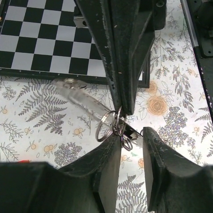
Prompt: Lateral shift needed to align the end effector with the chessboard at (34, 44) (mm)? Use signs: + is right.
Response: -197

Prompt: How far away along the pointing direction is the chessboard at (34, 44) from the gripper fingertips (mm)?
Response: 256

